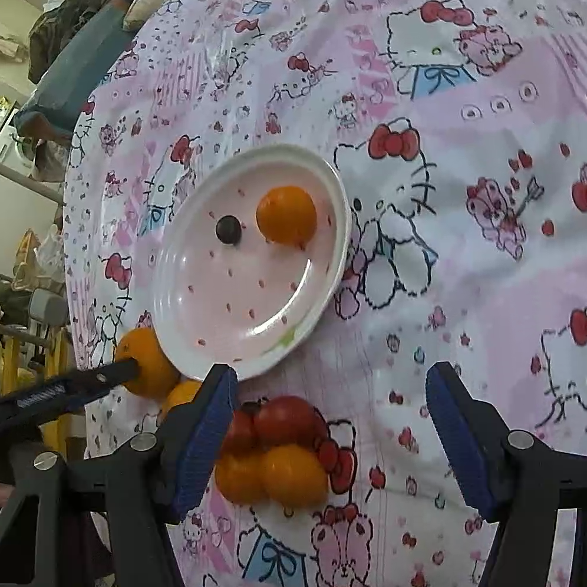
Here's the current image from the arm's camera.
Q: i wonder if the orange at (285, 213) is wider than 30 millimetres
A: yes
Q: Is the bed sheet at (557, 101) or is the plate the farther one from the camera?
A: The plate, I'd say.
